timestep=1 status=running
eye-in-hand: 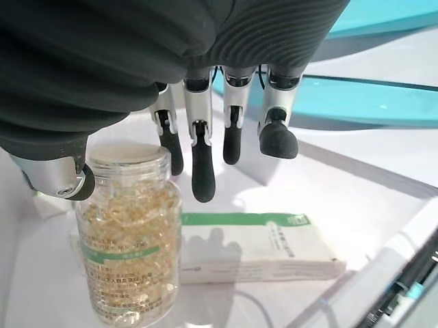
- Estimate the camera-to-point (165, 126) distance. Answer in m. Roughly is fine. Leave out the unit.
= 0.11
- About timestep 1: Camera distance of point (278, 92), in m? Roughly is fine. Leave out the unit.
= 0.09
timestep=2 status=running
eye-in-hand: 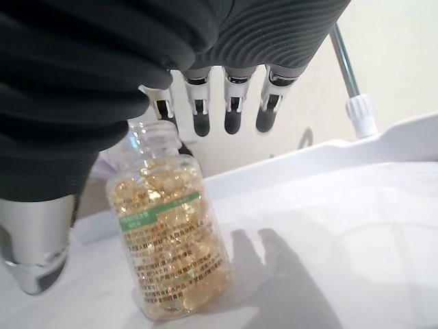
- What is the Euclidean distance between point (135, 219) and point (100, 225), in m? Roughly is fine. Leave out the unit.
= 0.37
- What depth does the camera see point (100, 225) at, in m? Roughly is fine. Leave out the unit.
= 0.43
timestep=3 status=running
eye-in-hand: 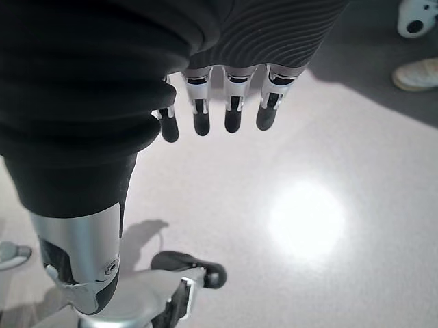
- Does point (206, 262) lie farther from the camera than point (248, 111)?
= No
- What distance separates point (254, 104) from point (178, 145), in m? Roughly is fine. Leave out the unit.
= 0.26
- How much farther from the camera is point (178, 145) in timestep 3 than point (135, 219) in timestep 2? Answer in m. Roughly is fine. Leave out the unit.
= 0.50
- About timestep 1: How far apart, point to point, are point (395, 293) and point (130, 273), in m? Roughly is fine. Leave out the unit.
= 0.31
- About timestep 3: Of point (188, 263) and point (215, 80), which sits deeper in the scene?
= point (215, 80)
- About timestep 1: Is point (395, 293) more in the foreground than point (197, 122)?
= No
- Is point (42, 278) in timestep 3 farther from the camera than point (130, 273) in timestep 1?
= Yes
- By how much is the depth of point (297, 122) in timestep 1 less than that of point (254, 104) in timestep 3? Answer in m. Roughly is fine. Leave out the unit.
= 0.33
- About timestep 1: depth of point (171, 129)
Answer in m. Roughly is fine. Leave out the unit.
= 0.11
